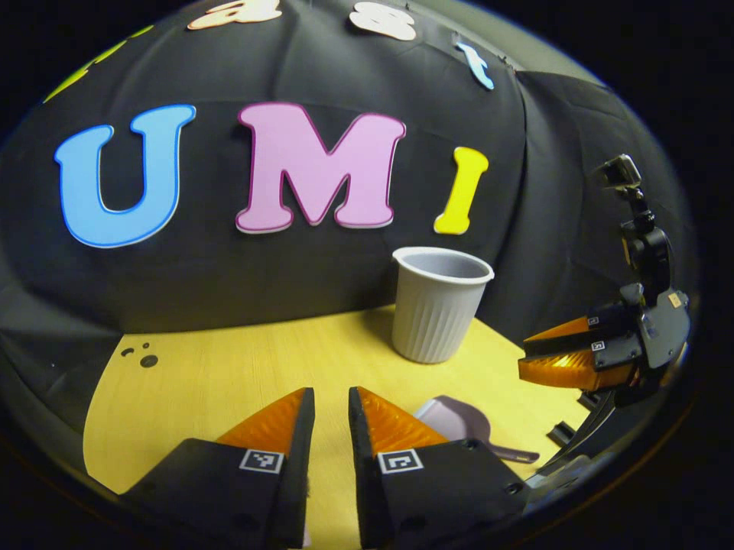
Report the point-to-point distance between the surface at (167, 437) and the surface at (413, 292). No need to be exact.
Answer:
Around 23 inches
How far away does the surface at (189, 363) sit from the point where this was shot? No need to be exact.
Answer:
Around 17 inches
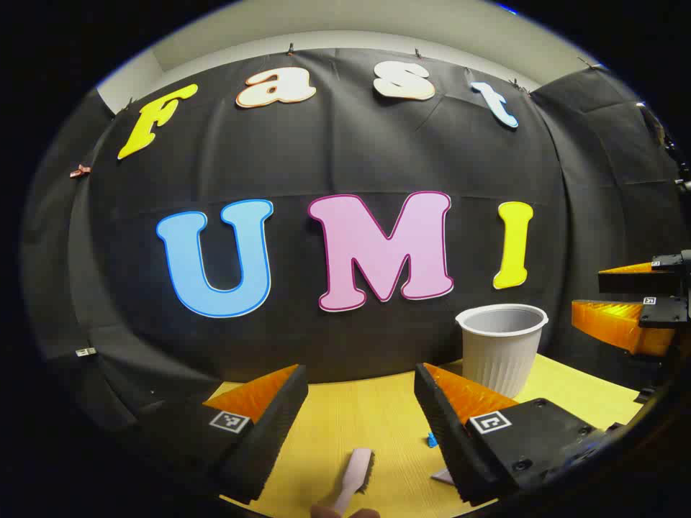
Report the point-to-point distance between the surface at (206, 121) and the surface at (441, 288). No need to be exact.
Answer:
Around 34 inches
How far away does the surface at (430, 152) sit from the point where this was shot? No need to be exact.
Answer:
Around 21 inches
